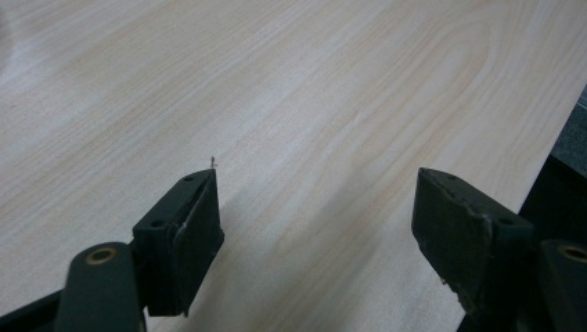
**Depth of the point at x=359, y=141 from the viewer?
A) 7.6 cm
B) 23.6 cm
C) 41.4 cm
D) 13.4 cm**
D) 13.4 cm

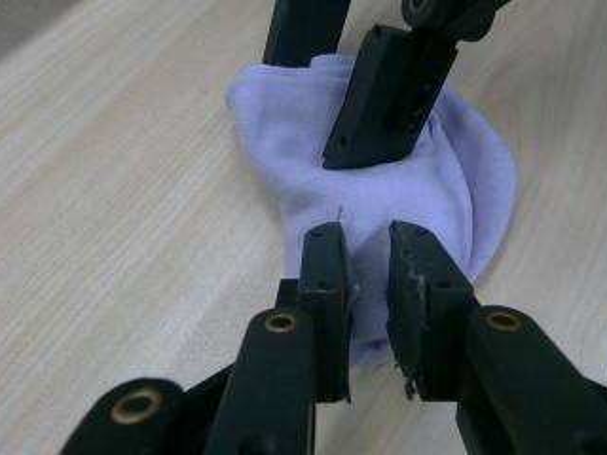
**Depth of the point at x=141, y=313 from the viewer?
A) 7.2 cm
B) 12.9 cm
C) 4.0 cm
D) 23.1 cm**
B) 12.9 cm

